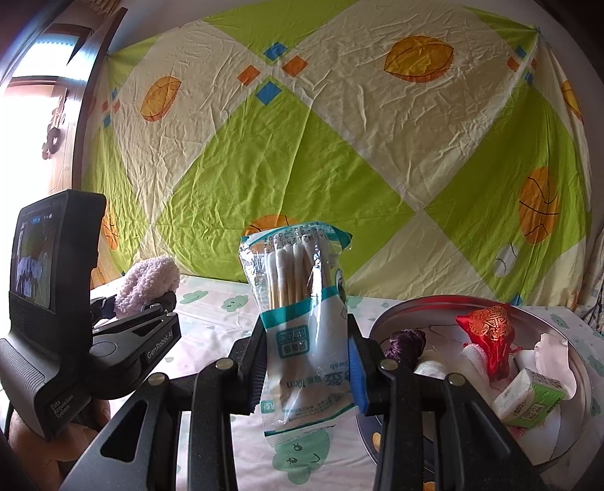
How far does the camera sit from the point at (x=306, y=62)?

11.8 in

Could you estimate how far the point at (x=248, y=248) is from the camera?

5.0 in

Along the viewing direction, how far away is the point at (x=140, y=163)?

16.8 in

